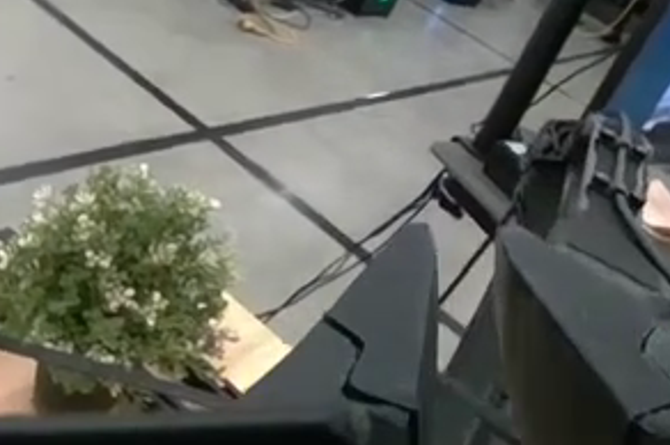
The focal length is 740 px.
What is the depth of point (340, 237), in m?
2.63
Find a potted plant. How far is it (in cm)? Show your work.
Location: (104, 283)
Edge pixels: (14, 236), (225, 290)
Size in the image = √((225 − 14)² + (290 − 236)²) = 218 px
Physical size ≈ 15.5 cm
Depth = focal length × physical size / size in the image = 740 × 15.5 / 218 = 52.6 cm
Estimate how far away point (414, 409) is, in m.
0.06
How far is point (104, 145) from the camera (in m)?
2.53
